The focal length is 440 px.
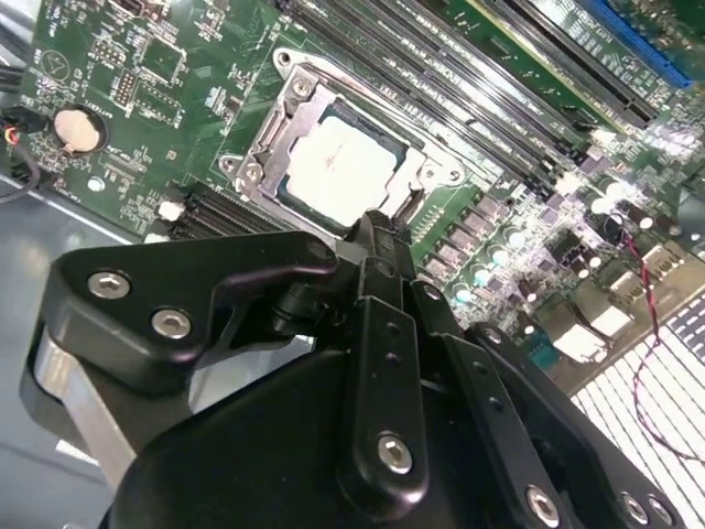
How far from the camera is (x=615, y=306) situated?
213mm

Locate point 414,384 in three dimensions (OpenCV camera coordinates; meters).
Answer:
(0.012, 0.022, 0.078)

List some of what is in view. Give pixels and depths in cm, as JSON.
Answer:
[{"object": "lowered cover", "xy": [262, 142], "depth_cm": 20.0}, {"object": "chip", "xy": [335, 165], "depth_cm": 20.2}]

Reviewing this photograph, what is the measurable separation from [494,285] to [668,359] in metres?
0.085

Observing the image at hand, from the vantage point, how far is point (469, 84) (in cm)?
18.9

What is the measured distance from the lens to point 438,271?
23.1cm

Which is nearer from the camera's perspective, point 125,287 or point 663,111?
point 125,287

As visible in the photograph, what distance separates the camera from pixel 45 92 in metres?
0.197

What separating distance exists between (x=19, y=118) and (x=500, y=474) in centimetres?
23.1

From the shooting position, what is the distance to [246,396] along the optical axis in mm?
69

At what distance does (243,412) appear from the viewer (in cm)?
6.6

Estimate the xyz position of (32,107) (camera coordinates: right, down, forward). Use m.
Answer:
(-0.148, -0.072, 0.201)

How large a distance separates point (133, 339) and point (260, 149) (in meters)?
0.151

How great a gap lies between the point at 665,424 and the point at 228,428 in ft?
0.652

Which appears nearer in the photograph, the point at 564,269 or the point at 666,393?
the point at 666,393

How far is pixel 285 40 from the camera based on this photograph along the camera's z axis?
18.4cm

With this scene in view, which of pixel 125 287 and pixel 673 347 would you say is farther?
pixel 673 347

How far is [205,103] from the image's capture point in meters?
0.197
